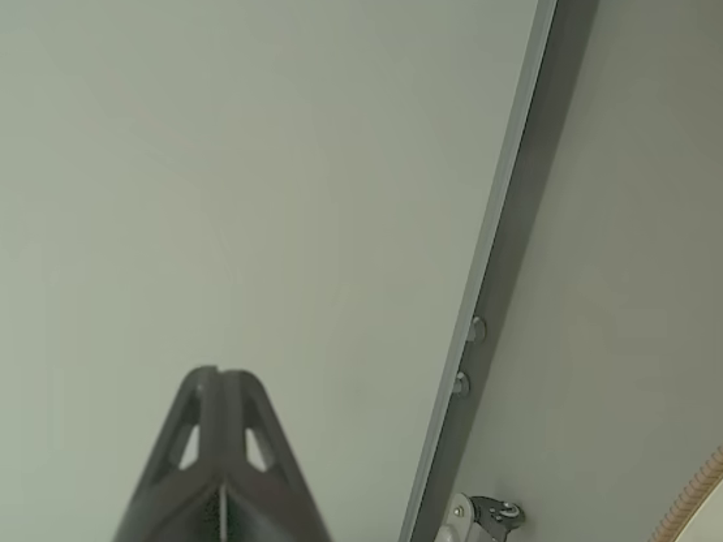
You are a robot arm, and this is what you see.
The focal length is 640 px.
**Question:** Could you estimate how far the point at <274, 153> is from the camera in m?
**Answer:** ~0.735 metres

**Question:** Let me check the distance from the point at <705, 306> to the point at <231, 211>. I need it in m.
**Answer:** ~0.479 metres

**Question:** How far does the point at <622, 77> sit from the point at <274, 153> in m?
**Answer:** ~0.380 metres

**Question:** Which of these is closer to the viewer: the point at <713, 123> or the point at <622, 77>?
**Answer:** The point at <713, 123>

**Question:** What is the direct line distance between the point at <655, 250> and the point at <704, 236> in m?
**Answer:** ~0.060 metres

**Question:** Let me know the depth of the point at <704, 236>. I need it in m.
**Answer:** ~0.679 metres

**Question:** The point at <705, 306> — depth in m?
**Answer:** ~0.670 metres

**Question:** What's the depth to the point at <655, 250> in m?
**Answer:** ~0.735 metres

